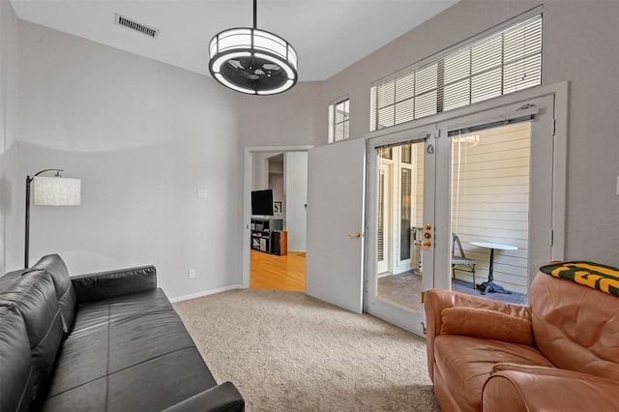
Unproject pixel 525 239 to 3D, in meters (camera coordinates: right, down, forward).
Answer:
(1.67, 0.26, 2.12)

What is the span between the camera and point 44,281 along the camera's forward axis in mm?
1648

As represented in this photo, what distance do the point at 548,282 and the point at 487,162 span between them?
1.08m

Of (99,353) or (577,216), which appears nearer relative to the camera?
(99,353)

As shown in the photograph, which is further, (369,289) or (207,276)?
(207,276)

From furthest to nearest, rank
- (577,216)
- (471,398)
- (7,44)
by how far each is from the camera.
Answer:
(7,44)
(577,216)
(471,398)

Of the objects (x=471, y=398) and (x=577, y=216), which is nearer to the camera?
(x=471, y=398)

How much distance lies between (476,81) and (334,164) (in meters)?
1.72

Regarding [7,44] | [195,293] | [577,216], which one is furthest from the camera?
[195,293]

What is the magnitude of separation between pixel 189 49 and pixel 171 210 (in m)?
1.97

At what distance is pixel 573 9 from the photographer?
6.00 feet

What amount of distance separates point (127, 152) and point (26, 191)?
1.01 metres

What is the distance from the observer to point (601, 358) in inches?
48.5

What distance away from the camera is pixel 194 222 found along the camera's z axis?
378 cm

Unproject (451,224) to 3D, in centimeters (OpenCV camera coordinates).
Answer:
(131, 17, 253)

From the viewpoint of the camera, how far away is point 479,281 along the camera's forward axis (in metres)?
2.42

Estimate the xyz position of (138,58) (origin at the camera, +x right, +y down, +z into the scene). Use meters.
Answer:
(-2.08, -1.80, 3.33)

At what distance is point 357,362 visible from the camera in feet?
7.41

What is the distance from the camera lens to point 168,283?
3588 millimetres

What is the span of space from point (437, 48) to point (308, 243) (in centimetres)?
272

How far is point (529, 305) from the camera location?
5.91 feet

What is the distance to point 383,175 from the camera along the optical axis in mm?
3229

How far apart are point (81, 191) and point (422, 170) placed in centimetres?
364
